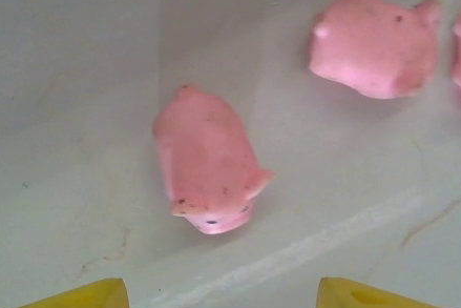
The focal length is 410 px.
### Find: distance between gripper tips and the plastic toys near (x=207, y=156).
1.7 inches

